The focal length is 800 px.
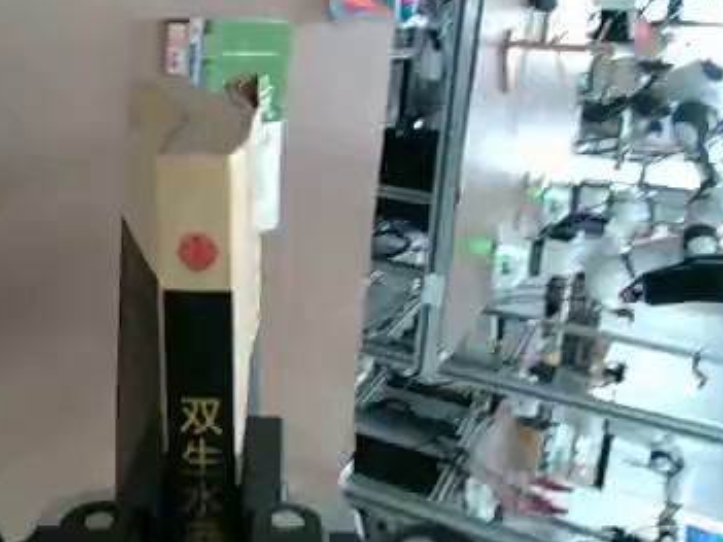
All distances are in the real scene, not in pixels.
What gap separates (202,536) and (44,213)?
56.4cm

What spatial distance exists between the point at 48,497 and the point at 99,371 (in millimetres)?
121

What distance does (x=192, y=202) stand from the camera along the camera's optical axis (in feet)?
0.374

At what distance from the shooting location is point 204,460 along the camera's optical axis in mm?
125

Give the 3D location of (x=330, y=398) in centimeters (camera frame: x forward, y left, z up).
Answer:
(141.4, 5.7, -21.9)

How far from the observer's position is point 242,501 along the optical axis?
0.402 ft

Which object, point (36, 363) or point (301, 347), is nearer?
point (36, 363)

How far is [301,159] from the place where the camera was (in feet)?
3.616

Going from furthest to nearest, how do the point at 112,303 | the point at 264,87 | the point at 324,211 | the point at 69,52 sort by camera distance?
the point at 324,211 → the point at 264,87 → the point at 112,303 → the point at 69,52

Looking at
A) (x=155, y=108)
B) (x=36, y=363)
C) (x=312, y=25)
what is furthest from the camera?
(x=312, y=25)

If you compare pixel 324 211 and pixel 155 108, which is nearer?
pixel 155 108

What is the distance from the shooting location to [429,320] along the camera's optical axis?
2190 mm

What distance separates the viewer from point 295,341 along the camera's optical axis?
1216 mm

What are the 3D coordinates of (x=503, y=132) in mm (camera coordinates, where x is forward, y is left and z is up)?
(2468, -425, 423)

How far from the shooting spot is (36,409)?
67.5cm

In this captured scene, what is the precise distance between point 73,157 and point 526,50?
2.139 m

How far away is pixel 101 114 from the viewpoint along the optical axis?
0.677m

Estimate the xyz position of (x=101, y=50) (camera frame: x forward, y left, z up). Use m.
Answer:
(0.658, 0.224, 0.191)

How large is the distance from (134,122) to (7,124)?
50.5 centimetres

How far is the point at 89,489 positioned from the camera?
77.6 cm

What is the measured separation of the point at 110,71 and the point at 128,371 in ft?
1.931

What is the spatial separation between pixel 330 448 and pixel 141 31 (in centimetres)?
94.2

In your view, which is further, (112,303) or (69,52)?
(112,303)
